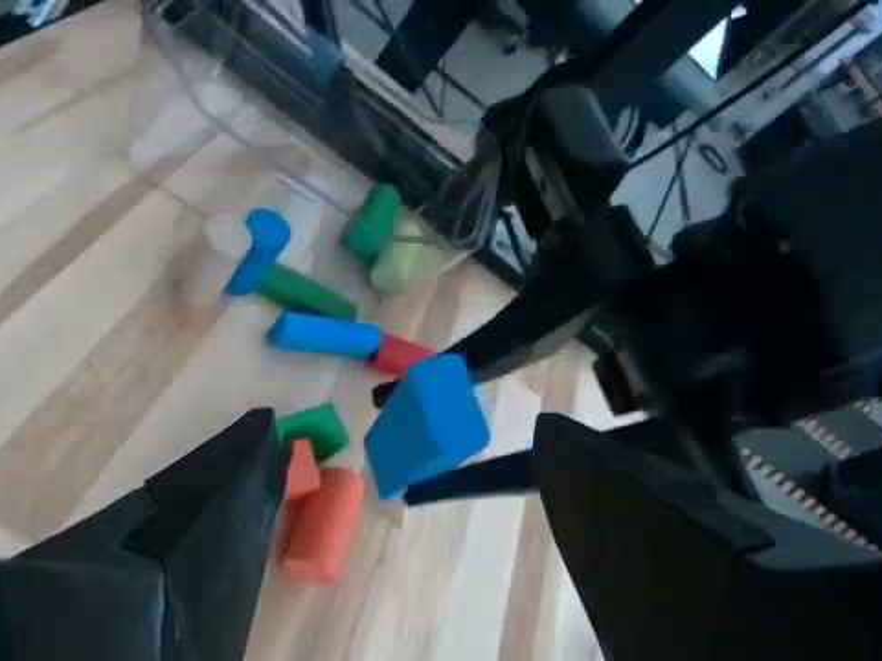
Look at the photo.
Prompt: In the frame, which way do you look from the small blue block @ (302, 331) to find the orange bar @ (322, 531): down or up?
Response: down

Prompt: Relative to the gripper, is the orange bar on the right or the left in this photo?
Response: left

Prompt: gripper too close to the small blue block @ (302, 331). which way should it move sideways, left or right?
Response: right

